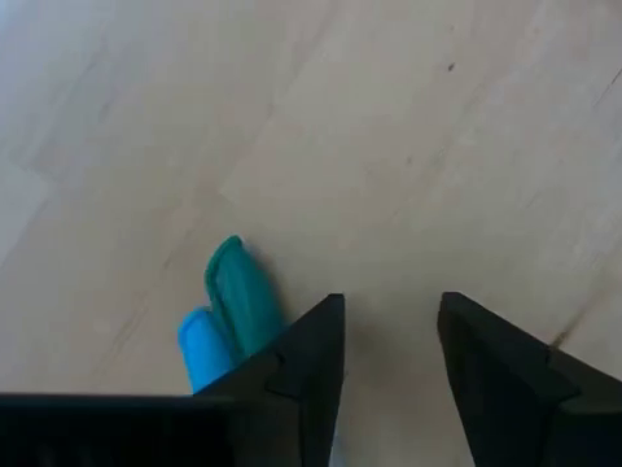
> Would you need to slide right to line up with the marker? Write 1 for yes and 0 for no.
0
> The marker is how far from the camera? Answer in mm. Number only.
109
